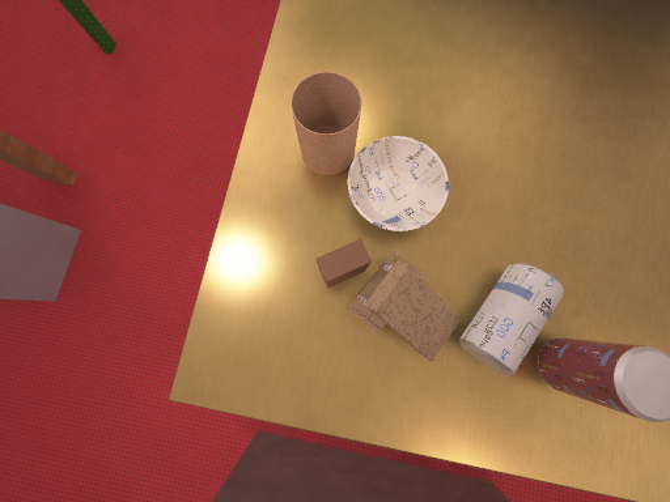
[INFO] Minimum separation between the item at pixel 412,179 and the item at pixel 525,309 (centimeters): 10.9 centimeters
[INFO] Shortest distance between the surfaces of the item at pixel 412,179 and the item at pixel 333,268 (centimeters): 3.4 centimeters
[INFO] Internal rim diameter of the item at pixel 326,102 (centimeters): 7.7 centimeters
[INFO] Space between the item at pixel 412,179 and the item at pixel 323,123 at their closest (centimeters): 0.9 centimeters
